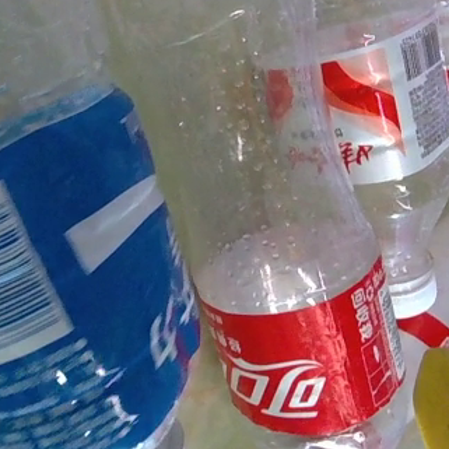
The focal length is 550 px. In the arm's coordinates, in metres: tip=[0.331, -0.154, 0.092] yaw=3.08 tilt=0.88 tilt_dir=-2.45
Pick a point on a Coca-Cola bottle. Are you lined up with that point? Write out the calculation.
Coca-Cola bottle: at (295, 351)
Spot straight below the gripper: (105, 322)
Error right in the picture ≈ 0.075 m
Error up in the picture ≈ -0.021 m
Picture right, in the arm's axes = (cos(yaw), sin(yaw)) = (cos(3.08), sin(3.08)) = (-0.998, 0.062)
Picture up, in the arm's axes = (-sin(yaw), cos(yaw)) = (-0.062, -0.998)
Move = error right × picture right + error up × picture up = 0.075 × (-0.998, 0.062) + (-0.021) × (-0.062, -0.998) = (-0.074, 0.026) m
Goal = tip + move = (0.331, -0.154) + (-0.074, 0.026) = (0.257, -0.128) m
Distance to move = √((-0.074)² + 0.026²) = 0.078 m
Lined up (within 0.02 m)? 0.078 ≥ 0.02, so no
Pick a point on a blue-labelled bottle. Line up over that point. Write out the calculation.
Blue-labelled bottle: at (9, 267)
Spot straight below the gripper: (105, 322)
Error right in the picture ≈ -0.019 m
Error up in the picture ≈ 0.012 m
Picture right, in the arm's axes = (cos(yaw), sin(yaw)) = (cos(3.08), sin(3.08)) = (-0.998, 0.062)
Picture up, in the arm's axes = (-sin(yaw), cos(yaw)) = (-0.062, -0.998)
Move = error right × picture right + error up × picture up = -0.019 × (-0.998, 0.062) + 0.012 × (-0.062, -0.998) = (0.018, -0.013) m
Goal = tip + move = (0.331, -0.154) + (0.018, -0.013) = (0.349, -0.167) m
Distance to move = √(0.018² + (-0.013)²) = 0.022 m
Lined up before the move (within 0.02 m)? 0.022 ≥ 0.02, so no
